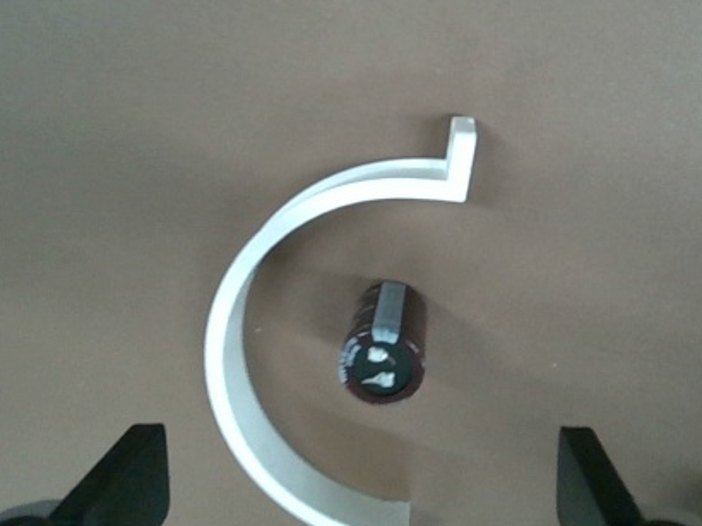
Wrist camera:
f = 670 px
Input: What would you say the width of the capacitor at <382, 364> is (cm)? Round it. Answer in a sentence.
Output: I'd put it at 3 centimeters.
